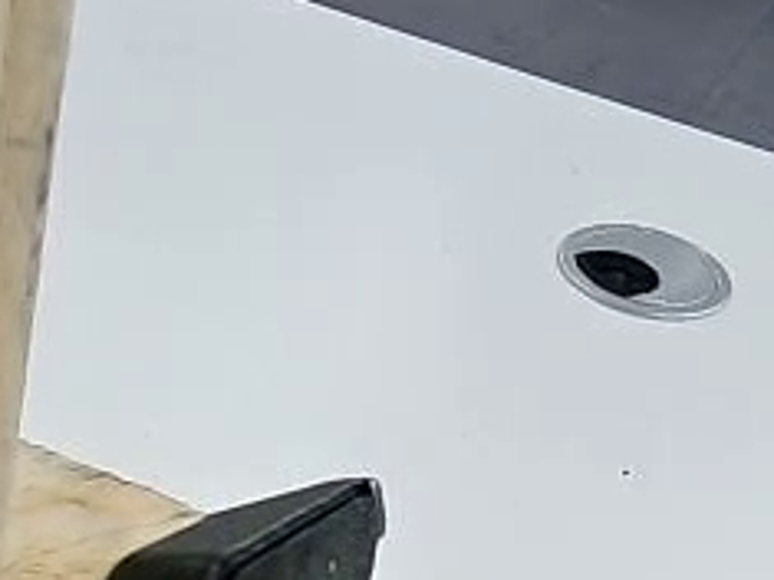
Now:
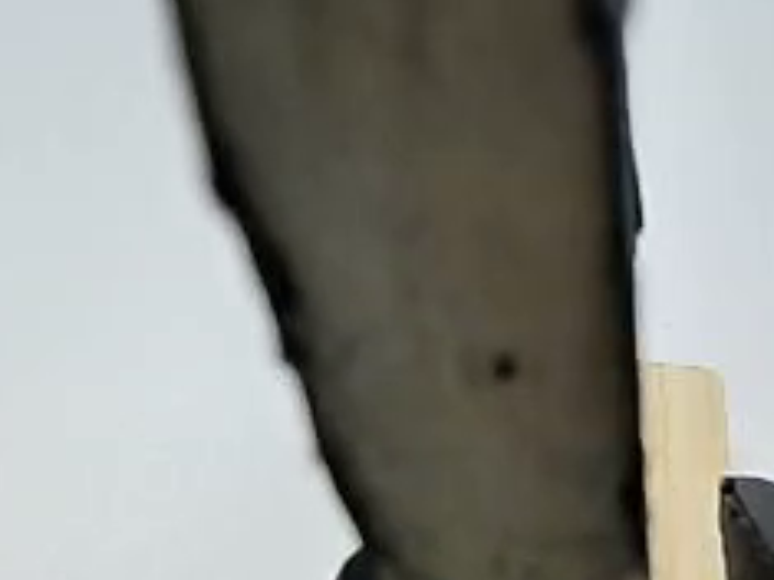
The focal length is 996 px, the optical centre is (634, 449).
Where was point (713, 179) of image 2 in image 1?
out of view
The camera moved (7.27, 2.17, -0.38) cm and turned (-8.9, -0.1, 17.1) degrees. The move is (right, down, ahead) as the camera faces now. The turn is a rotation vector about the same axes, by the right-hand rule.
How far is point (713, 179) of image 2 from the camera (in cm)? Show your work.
In image 1: out of view, so can't triangulate
Depth ≈ 26.6 cm
